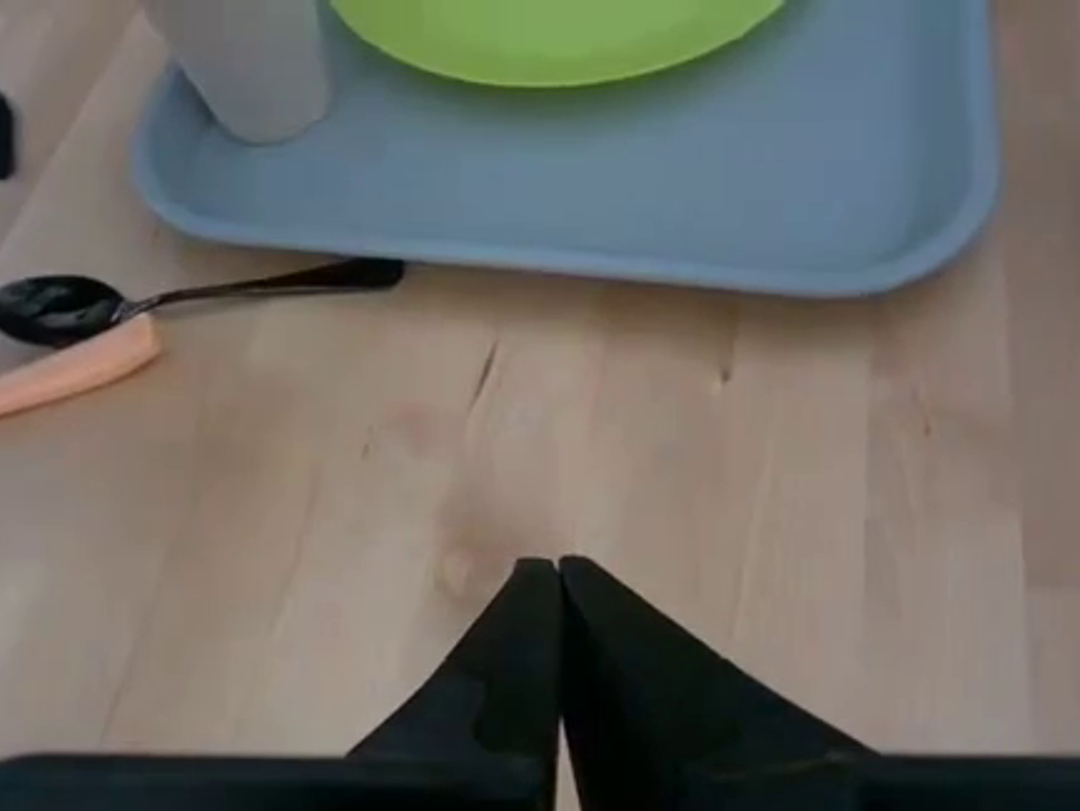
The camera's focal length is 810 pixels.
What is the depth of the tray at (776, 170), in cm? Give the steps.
True size ≈ 35.5 cm
Opposite edges: (133, 148), (996, 148)
Size in pixels = 996 - 133 = 863 px
Depth = focal length × true size / size in pixels = 810 × 35.5 / 863 = 33.3 cm
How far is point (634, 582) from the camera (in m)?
0.27
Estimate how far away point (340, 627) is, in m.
0.27
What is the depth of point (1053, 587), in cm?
25.5
